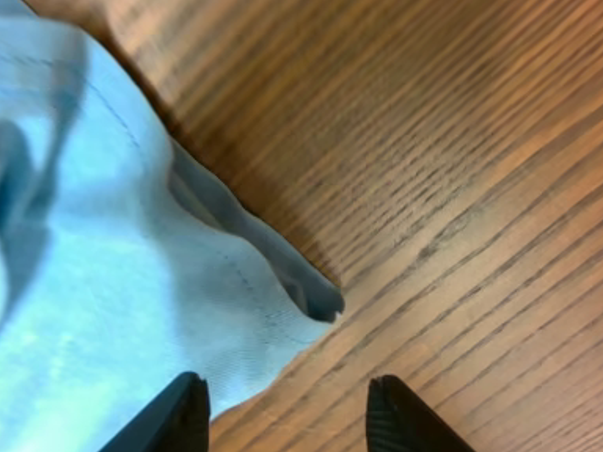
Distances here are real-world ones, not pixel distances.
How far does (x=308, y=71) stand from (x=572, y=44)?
0.07 metres

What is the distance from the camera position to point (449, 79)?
5.51 inches

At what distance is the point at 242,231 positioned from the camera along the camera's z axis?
0.501 ft

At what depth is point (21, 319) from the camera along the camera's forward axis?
0.532 ft

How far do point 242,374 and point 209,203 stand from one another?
62 mm

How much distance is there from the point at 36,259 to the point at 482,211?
13.7 cm

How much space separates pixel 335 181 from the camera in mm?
150

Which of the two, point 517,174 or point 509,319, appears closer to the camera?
point 517,174

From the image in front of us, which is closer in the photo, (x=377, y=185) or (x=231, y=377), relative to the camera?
(x=377, y=185)

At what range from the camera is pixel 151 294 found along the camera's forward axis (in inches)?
6.29

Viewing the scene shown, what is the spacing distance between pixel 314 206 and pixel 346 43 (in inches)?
1.86

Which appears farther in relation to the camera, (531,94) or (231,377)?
(231,377)

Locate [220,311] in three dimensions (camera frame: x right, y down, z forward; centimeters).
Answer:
(-2.6, 2.7, 16.2)

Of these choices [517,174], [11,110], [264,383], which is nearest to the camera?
[11,110]

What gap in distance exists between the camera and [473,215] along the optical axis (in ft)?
0.52

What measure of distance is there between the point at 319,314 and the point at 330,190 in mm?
43

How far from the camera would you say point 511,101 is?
14.4 centimetres

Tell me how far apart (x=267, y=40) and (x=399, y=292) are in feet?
0.29

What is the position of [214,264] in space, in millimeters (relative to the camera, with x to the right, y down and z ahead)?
(-26, 12, 153)

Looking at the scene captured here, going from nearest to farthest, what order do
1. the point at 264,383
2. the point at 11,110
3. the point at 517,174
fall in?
1. the point at 11,110
2. the point at 517,174
3. the point at 264,383

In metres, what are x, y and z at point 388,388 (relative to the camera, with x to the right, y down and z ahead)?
(0.014, 0.027, 0.085)

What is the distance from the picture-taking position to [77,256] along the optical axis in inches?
6.04

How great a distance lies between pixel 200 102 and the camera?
0.14 metres
